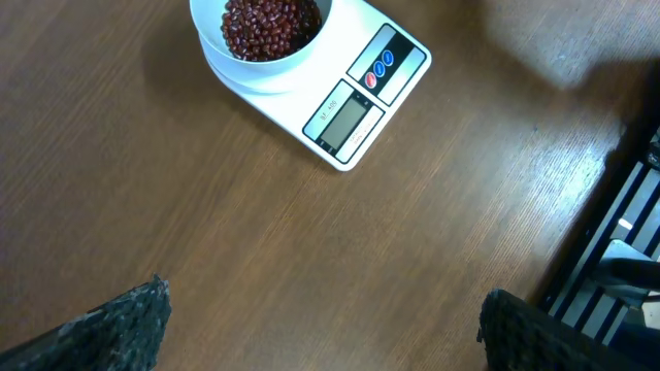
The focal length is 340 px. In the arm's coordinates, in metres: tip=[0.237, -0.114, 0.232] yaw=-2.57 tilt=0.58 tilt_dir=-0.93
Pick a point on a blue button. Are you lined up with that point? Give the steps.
Blue button: pixel (388, 58)
Spot straight below the gripper: (340, 248)
Error right in the picture: about 0.048 m
Error up in the picture: about 0.191 m
Picture right, in the arm's axes = (cos(yaw), sin(yaw)) = (cos(-2.57), sin(-2.57)) = (-0.841, -0.541)
Picture up, in the arm's axes = (-sin(yaw), cos(yaw)) = (0.541, -0.841)
Move = error right * picture right + error up * picture up = 0.048 * (-0.841, -0.541) + 0.191 * (0.541, -0.841) = (0.063, -0.187) m
Target = tip + move = (0.237, -0.114) + (0.063, -0.187) = (0.300, -0.301) m
Length of the move = sqrt(0.063^2 + (-0.187)^2) = 0.197 m
Lined up (within 0.02 m)? 0.197 >= 0.02, so no
